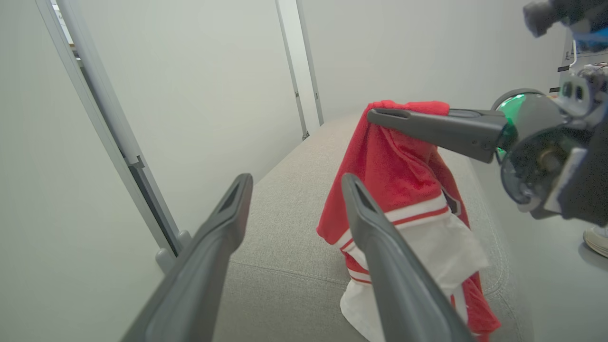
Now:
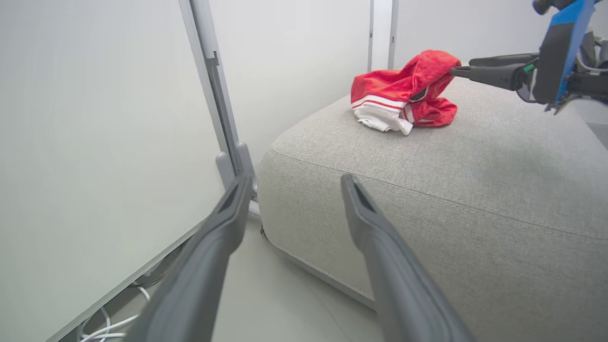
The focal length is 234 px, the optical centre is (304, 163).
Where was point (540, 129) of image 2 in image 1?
hidden
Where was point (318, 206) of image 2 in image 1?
[249, 303]
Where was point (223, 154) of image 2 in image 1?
[163, 250]
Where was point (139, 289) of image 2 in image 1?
out of view
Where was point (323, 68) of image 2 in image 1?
[257, 136]
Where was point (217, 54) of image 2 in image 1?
[141, 158]
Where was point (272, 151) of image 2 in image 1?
hidden
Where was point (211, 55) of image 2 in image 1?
[134, 160]
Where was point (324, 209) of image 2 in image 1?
[255, 306]
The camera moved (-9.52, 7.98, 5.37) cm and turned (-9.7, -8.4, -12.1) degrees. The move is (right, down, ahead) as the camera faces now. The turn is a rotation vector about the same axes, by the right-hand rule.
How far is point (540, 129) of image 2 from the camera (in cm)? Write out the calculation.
Match in image 1: hidden, so can't triangulate
Depth: about 33.8 cm
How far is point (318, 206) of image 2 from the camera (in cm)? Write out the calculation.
Match in image 1: (249, 303)
Lens distortion: small
Corrected for the turn = (249, 303) rotated by (9.7, 8.4, 12.1) degrees = (266, 241)
Shift in x = 266 - 318 = -52 px
Pixels from centre = 266 - 304 = -38 px
Depth = (focal length * move right - pixels from centre * move ahead) / shift = (234 * (-9.52) - (-38) * 5.37) / (-52) = (-2227.68 - (-204.06)) / (-52) = -2023.62 / (-52) = 38.9 cm
